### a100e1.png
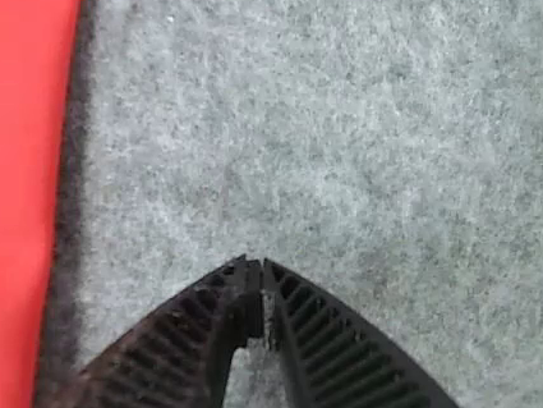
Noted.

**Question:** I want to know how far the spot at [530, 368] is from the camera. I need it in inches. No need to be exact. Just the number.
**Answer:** 5

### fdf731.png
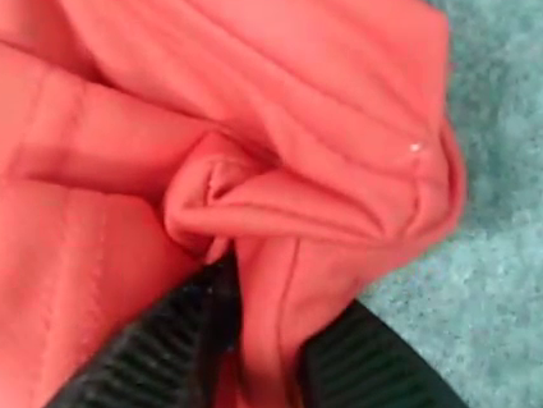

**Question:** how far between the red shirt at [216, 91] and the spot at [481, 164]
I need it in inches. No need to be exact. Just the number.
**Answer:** 2

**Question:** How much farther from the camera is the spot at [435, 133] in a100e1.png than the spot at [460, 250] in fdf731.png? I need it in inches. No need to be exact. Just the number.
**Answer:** 1

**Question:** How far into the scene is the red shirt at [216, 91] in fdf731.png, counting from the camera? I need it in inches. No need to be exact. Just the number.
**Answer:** 4

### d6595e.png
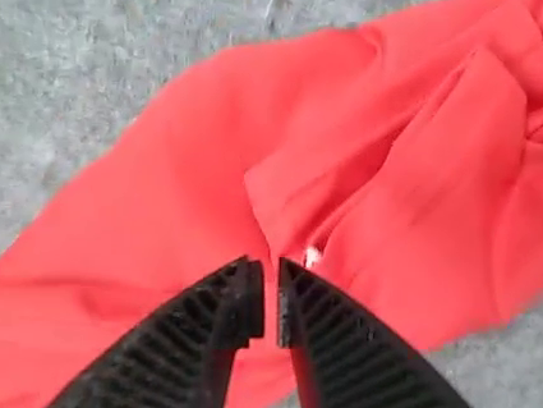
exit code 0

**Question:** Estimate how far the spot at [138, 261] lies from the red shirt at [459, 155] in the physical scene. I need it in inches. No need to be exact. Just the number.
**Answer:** 5

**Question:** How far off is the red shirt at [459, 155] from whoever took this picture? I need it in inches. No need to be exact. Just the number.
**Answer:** 8

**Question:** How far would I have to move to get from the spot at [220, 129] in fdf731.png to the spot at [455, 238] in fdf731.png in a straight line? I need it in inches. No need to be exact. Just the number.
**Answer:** 2

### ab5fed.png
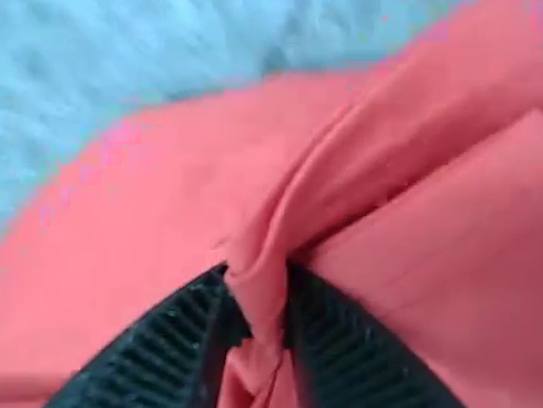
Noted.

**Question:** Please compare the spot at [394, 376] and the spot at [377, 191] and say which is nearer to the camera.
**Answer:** spot at [394, 376]

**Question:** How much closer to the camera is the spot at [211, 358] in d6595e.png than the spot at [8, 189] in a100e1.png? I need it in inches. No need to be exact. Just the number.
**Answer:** 1

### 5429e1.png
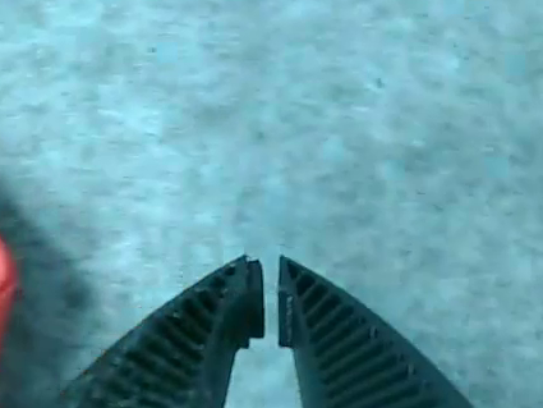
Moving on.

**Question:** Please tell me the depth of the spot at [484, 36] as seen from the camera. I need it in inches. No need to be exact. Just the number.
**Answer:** 6

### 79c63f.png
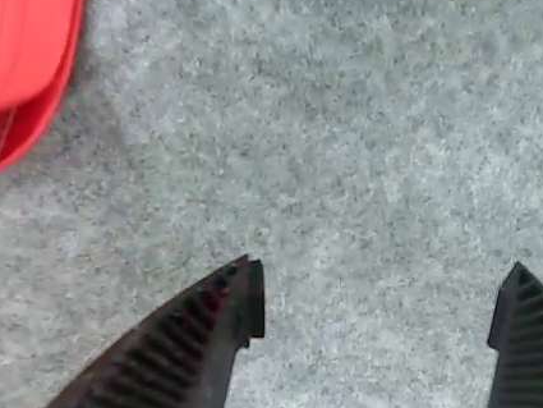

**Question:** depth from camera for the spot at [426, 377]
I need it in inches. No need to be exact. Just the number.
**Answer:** 7

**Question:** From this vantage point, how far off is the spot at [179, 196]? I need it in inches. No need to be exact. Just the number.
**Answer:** 6

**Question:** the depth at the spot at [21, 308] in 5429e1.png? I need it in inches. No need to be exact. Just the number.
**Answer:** 6

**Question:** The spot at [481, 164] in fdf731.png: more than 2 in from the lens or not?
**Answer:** yes

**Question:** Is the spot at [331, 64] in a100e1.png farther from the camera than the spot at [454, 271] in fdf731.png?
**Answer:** yes

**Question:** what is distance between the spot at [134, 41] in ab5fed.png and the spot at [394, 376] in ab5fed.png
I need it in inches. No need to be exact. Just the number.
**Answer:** 4

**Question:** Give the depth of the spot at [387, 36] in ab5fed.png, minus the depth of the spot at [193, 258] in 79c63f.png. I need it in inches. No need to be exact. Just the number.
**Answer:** -1

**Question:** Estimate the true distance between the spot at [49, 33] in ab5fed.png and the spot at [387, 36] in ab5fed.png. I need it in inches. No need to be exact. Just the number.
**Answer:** 3

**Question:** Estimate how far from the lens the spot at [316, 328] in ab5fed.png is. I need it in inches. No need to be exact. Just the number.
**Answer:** 4

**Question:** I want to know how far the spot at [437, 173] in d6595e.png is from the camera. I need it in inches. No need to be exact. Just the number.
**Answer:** 8

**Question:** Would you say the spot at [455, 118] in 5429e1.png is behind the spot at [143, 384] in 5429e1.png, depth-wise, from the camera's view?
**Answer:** yes

